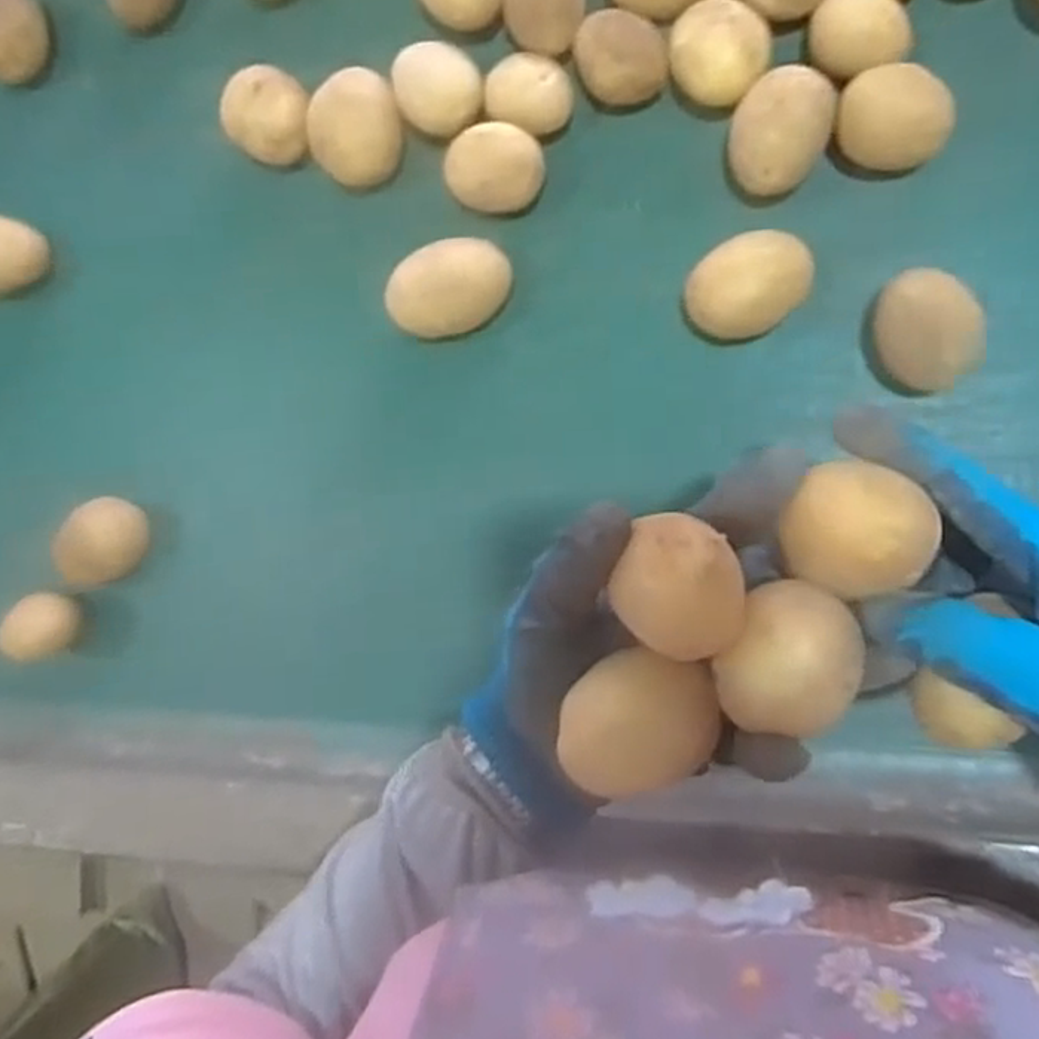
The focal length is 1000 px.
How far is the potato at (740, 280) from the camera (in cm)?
49.9
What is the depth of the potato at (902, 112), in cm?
47.9
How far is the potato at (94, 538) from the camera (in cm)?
57.8
